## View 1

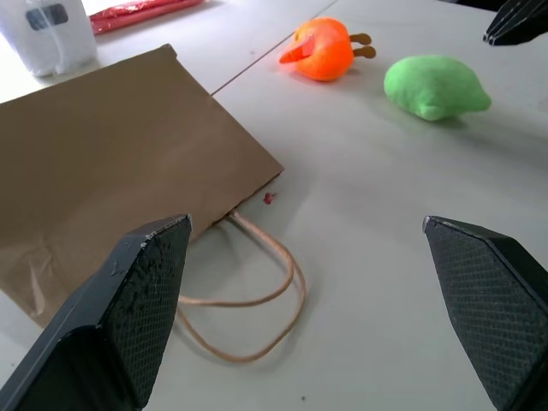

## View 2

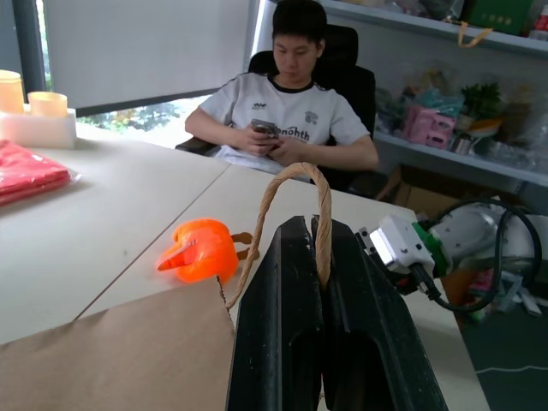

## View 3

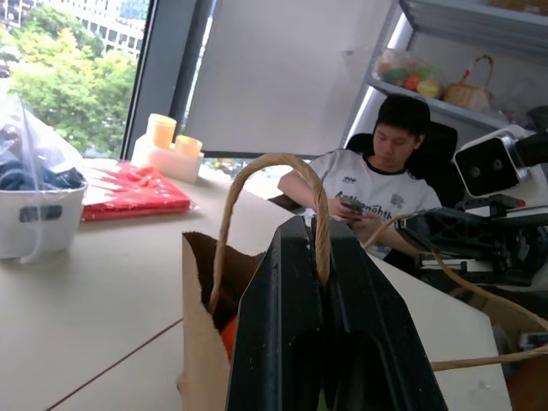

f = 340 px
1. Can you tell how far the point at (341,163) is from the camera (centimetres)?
123.2 centimeters
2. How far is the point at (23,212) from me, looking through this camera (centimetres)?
34.5 centimeters
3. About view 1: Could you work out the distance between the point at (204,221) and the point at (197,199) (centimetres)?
1.8 centimeters
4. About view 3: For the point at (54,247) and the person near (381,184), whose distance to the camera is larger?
the person near (381,184)
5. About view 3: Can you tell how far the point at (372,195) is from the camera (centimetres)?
116.6 centimeters
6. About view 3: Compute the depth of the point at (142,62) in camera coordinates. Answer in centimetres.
114.2 centimeters
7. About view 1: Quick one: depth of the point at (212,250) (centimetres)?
24.7 centimeters
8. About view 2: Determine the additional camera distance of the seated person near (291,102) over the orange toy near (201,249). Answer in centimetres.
72.4 centimeters
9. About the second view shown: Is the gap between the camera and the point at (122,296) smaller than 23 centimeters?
no
